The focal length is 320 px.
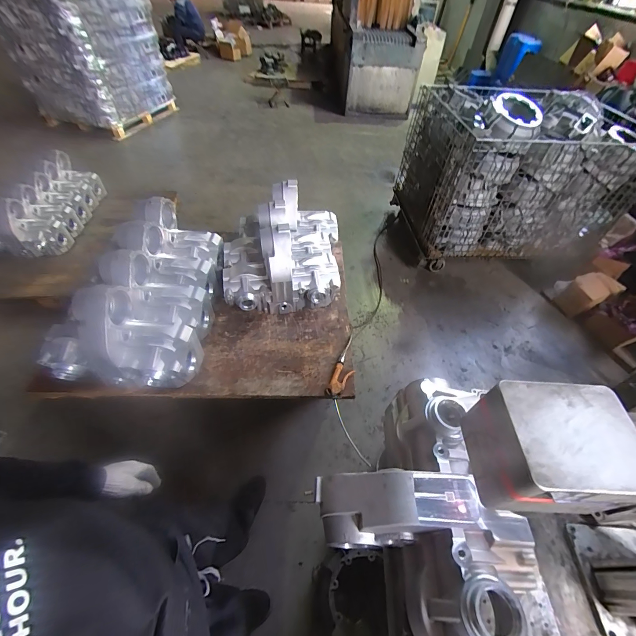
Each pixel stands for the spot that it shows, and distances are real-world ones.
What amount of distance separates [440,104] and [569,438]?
100.93 inches

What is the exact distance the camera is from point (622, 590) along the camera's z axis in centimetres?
55.1

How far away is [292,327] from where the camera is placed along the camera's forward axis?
1321 mm

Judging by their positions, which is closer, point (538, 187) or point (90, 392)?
point (90, 392)

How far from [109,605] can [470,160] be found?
7.016ft

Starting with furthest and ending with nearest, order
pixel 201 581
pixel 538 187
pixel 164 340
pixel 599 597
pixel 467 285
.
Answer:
pixel 467 285 > pixel 538 187 > pixel 164 340 > pixel 599 597 > pixel 201 581

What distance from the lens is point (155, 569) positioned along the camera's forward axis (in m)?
0.366

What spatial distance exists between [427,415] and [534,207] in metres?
2.097

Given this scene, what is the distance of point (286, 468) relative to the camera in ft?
5.086

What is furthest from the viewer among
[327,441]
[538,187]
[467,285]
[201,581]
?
[467,285]

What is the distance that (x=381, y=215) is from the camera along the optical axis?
2.800m

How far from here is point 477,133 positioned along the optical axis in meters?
1.745

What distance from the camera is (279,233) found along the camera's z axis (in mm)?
1194

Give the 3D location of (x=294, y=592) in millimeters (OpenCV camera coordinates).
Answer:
(-89, 1057, 1219)

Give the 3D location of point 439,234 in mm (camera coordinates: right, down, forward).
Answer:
(829, -573, 2171)

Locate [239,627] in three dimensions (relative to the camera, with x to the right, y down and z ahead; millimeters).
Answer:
(-140, 549, 561)

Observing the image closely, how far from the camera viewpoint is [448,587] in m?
0.483

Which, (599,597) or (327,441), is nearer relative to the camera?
(599,597)

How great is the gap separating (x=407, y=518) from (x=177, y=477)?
154.6 cm

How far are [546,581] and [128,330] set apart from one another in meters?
1.217

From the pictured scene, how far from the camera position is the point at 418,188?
2546 mm

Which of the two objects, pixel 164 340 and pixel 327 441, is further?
pixel 327 441

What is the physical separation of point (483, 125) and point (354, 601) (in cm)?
226.1
